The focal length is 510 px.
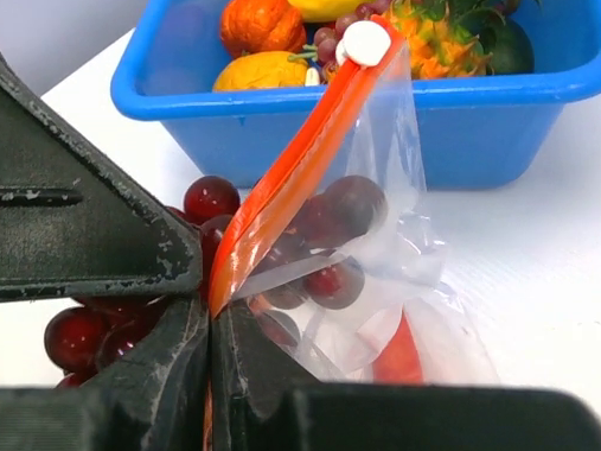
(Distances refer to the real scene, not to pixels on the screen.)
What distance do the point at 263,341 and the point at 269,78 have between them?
34.8 centimetres

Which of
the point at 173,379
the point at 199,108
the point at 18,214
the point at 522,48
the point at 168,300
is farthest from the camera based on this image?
the point at 522,48

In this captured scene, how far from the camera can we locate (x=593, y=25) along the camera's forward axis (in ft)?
1.011

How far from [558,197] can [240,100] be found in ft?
0.763

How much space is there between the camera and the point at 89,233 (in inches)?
4.48

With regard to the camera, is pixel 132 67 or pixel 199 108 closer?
pixel 199 108

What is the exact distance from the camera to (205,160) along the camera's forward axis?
39.7cm

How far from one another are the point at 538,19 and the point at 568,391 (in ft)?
0.843

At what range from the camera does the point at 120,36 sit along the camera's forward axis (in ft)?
2.035

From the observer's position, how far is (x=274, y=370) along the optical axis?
0.089 m

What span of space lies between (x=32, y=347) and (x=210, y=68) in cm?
28.5

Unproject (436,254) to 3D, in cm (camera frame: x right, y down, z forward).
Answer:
(9.0, 2.0, 36.5)

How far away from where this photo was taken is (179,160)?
46.7cm

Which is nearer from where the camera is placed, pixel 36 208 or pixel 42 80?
pixel 36 208

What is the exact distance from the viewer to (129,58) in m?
0.360

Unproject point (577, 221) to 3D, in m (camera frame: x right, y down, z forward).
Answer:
(0.182, -0.002, 0.373)

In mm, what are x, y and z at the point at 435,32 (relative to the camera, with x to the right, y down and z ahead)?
(81, -118, 334)

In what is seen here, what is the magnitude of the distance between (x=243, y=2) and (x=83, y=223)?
1.280ft

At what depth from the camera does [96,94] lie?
21.50 inches

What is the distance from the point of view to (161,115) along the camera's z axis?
0.327 metres

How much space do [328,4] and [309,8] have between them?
1.7cm

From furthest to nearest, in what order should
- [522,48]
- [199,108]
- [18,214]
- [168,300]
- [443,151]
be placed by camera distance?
[522,48] > [443,151] > [199,108] > [168,300] > [18,214]

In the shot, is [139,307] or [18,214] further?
[139,307]
